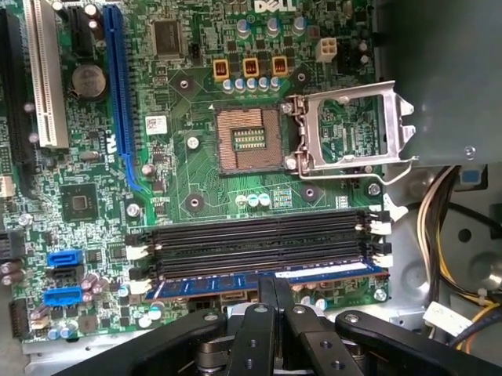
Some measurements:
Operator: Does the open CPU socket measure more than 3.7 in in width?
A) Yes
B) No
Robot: B)
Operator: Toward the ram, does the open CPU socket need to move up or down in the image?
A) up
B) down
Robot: B)
